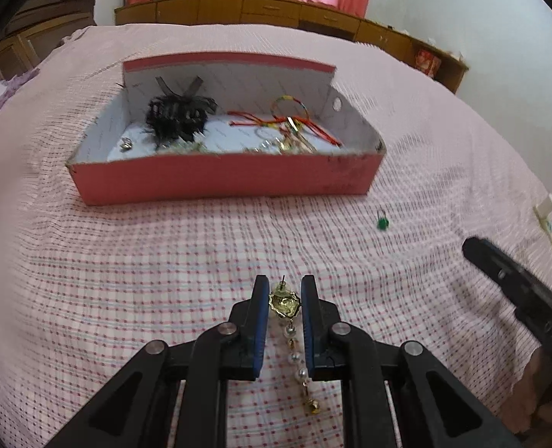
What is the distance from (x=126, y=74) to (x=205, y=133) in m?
0.13

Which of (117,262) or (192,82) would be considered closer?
(117,262)

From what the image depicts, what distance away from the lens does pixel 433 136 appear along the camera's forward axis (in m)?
0.33

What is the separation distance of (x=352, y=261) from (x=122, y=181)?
0.18 meters

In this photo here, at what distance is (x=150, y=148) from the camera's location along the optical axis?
20.9 cm

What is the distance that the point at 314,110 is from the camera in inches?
11.36

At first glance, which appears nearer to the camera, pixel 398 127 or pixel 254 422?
pixel 254 422

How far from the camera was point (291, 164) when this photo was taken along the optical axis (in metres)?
0.16

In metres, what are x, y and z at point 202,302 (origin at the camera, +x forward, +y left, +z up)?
(0.124, 0.042, -0.044)

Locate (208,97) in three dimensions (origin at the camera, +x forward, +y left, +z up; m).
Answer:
(0.249, 0.083, 0.154)

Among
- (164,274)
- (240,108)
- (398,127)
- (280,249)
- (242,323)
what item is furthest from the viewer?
(398,127)

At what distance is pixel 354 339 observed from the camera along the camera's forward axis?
69 mm

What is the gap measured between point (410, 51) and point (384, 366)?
237.7 centimetres

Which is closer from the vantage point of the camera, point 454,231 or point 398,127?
point 454,231

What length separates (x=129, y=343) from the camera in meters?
0.10

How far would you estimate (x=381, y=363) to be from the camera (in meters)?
0.06

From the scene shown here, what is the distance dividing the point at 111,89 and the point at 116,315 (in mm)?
378

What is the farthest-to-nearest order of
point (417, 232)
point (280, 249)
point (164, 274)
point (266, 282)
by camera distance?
point (417, 232) > point (280, 249) > point (164, 274) > point (266, 282)

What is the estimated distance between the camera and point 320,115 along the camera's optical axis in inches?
11.60

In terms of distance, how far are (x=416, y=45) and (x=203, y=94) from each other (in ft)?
7.23

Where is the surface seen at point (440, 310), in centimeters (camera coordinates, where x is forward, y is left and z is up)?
(14.1, -12.7, -6.7)

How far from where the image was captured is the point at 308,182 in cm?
18.2

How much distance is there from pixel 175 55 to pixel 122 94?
7.7 cm
